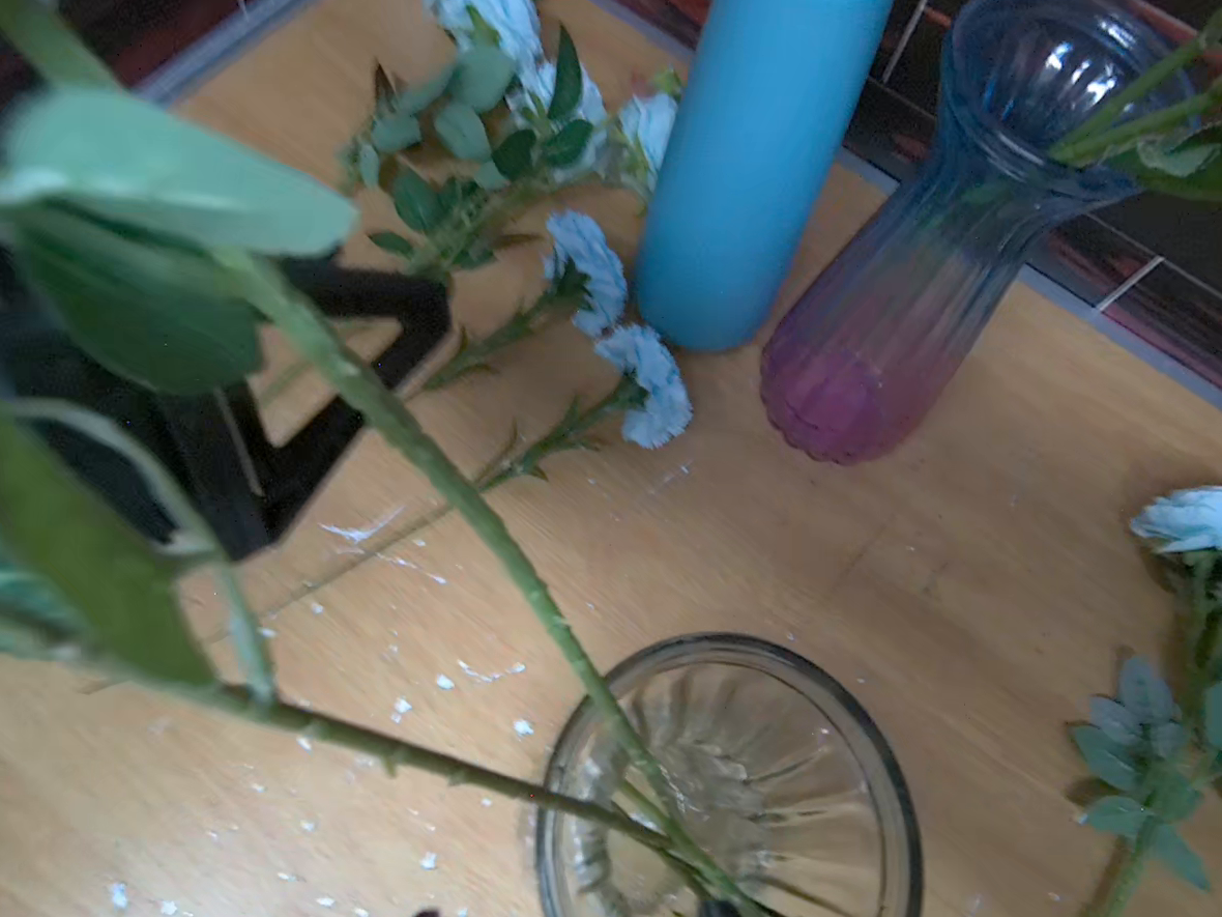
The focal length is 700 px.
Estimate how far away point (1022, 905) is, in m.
0.378
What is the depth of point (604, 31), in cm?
57.1
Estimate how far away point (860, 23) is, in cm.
29.8
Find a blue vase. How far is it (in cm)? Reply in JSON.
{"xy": [789, 31], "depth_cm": 30.4}
